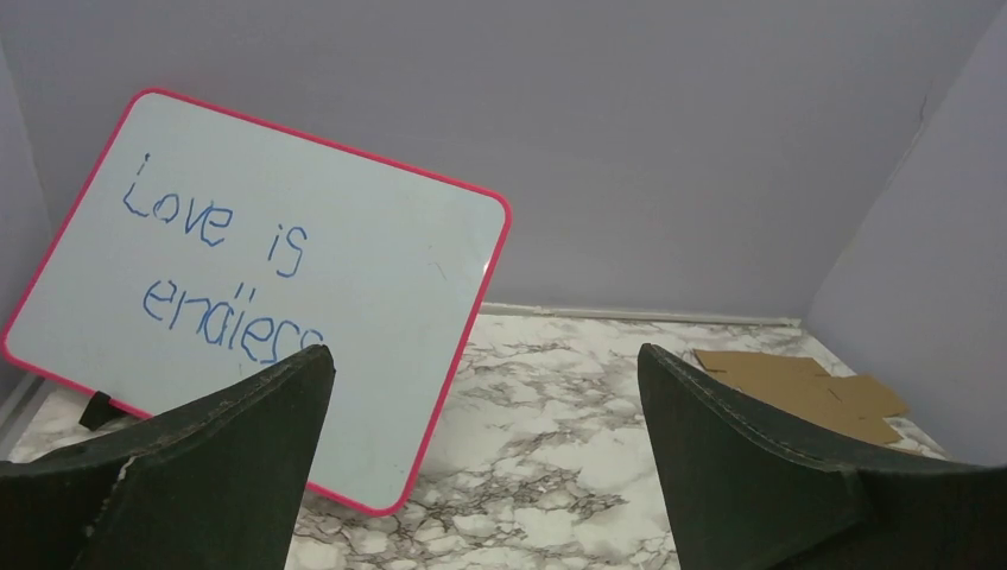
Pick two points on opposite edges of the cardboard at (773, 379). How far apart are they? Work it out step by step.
Actual size: about 30.9 cm
Edge pixels: (696, 355), (890, 416)
Size in the image = sqrt((890 - 696)^2 + (416 - 355)^2) = 203 px
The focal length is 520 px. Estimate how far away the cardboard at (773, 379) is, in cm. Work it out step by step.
Distance from the camera = focal length * actual size / size in the image = 520 * 30.9 / 203 = 79.2 cm
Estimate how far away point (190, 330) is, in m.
0.47
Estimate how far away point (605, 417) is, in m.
0.63
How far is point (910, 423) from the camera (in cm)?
78.2
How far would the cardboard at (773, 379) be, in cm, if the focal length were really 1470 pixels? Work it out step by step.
Distance from the camera = focal length * actual size / size in the image = 1470 * 30.9 / 203 = 223.8 cm
